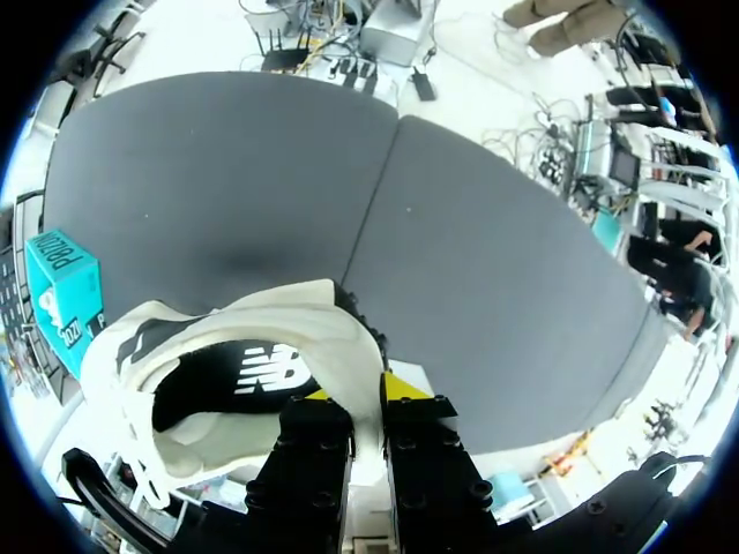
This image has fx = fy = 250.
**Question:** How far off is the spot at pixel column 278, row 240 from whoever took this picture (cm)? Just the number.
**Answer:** 32.3

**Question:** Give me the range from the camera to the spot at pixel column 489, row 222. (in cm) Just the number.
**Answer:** 34.0

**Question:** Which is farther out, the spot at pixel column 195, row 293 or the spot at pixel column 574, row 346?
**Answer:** spot at pixel column 574, row 346

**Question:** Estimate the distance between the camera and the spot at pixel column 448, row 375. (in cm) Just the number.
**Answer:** 42.4

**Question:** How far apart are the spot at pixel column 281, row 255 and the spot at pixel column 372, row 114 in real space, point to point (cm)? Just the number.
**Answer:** 23.8

